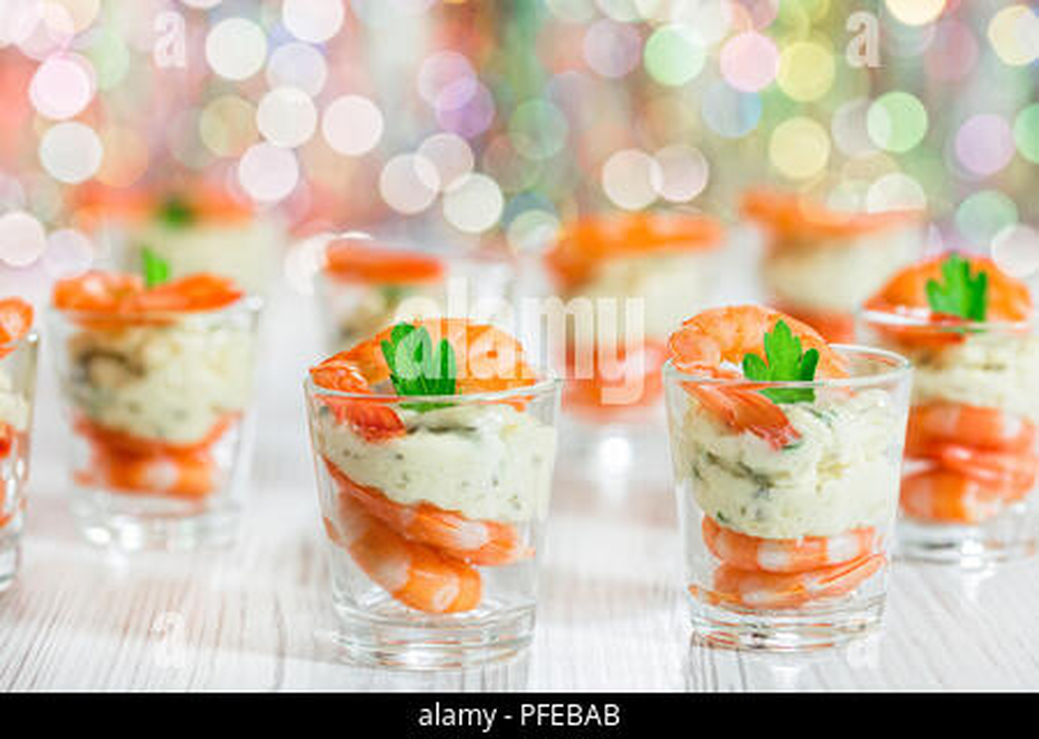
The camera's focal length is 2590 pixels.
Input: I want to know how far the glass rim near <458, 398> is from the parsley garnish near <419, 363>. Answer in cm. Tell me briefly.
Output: From the glass rim near <458, 398> to the parsley garnish near <419, 363> it is 1.3cm.
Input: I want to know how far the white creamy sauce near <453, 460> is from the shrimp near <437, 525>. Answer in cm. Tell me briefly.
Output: From the white creamy sauce near <453, 460> to the shrimp near <437, 525> it is 1.4cm.
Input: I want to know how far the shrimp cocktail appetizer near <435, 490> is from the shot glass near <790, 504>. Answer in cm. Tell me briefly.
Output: From the shrimp cocktail appetizer near <435, 490> to the shot glass near <790, 504> it is 7.1cm.
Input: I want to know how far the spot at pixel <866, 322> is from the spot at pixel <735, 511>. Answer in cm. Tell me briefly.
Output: From the spot at pixel <866, 322> to the spot at pixel <735, 511> it is 9.7cm.
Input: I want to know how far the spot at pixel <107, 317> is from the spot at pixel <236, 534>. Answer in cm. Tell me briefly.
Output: From the spot at pixel <107, 317> to the spot at pixel <236, 534> it is 6.3cm.
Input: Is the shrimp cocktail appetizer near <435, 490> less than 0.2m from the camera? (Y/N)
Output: N
